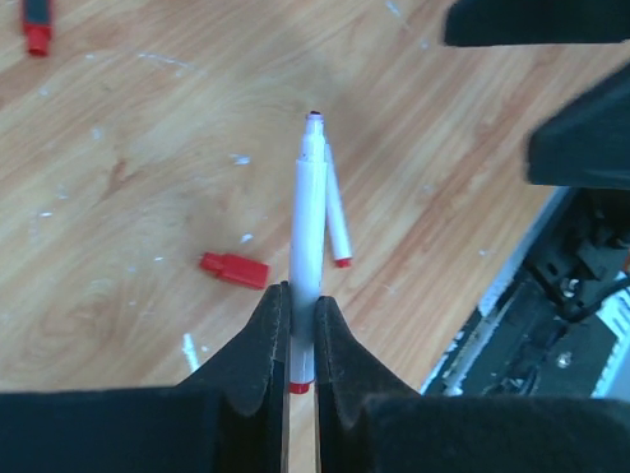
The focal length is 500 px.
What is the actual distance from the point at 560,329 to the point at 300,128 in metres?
0.23

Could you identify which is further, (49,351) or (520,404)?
(49,351)

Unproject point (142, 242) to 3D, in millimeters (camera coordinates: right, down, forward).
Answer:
(-85, 3, 242)

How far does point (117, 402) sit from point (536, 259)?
0.35m

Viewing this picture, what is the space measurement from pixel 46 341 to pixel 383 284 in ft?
0.59

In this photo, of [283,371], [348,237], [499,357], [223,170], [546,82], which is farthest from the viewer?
[546,82]

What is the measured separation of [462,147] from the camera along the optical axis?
343 millimetres

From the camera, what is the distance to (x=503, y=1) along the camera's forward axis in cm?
16.8

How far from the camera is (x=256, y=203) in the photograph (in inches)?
10.68

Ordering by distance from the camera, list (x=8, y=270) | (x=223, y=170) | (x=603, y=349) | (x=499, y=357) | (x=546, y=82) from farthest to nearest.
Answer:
(x=546, y=82) > (x=603, y=349) > (x=499, y=357) > (x=223, y=170) > (x=8, y=270)

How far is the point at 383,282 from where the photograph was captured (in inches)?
11.75

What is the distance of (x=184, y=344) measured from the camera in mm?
243

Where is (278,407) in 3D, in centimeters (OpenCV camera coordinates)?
(-0.5, 2.3, 6.7)

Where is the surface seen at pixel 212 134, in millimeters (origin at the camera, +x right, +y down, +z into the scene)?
(-55, -55, 266)

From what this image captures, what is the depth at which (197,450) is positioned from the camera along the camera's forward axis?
32 millimetres

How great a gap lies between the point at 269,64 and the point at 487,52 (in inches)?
6.99

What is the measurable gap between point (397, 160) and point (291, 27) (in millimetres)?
103

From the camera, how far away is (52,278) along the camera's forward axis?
0.22 meters

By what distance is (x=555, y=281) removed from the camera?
34.9cm

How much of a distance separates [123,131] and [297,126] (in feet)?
0.32

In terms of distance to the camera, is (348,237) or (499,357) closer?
(348,237)

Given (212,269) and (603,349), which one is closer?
(212,269)

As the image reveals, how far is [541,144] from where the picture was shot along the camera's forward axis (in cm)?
10.2
